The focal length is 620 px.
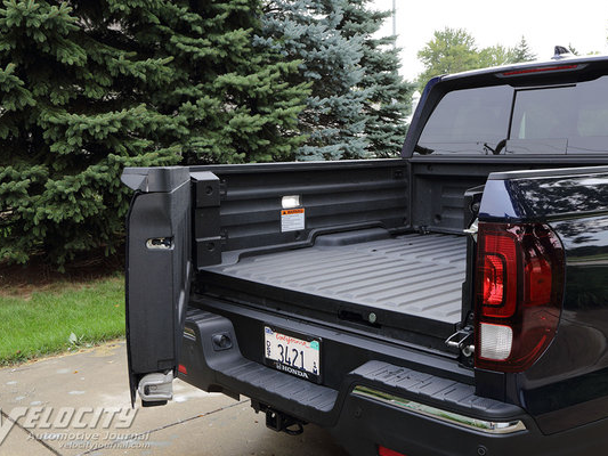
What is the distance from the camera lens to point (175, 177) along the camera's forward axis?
256cm

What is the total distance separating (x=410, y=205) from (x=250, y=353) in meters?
2.09

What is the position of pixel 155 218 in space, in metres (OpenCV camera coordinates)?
(-0.59, -0.04, 2.45)

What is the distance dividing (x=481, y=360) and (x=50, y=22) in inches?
229

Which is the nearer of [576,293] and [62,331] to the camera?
[576,293]

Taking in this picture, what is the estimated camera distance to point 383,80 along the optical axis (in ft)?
37.8

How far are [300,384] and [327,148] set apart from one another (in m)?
7.41

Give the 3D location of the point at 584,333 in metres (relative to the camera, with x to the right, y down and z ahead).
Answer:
(0.95, 0.36, 2.10)

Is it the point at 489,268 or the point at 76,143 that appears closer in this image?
the point at 489,268

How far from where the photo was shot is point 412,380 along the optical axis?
223 centimetres

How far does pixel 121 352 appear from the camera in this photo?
17.2ft

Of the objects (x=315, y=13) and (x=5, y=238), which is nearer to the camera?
(x=5, y=238)

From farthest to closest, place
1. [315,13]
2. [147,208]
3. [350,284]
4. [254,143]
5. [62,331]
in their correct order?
[315,13] → [254,143] → [62,331] → [350,284] → [147,208]

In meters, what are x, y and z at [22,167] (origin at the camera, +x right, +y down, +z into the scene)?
(-3.00, -0.65, 6.60)

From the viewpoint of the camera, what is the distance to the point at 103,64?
23.5 feet

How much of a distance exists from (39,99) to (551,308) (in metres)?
6.21

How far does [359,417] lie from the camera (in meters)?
2.29

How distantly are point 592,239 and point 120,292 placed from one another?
580cm

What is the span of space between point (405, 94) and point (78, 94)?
255 inches

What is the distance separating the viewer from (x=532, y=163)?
12.7 feet

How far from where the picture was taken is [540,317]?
78.9 inches

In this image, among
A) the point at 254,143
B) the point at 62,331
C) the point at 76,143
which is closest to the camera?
the point at 62,331

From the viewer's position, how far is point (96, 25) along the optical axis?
7.47 meters
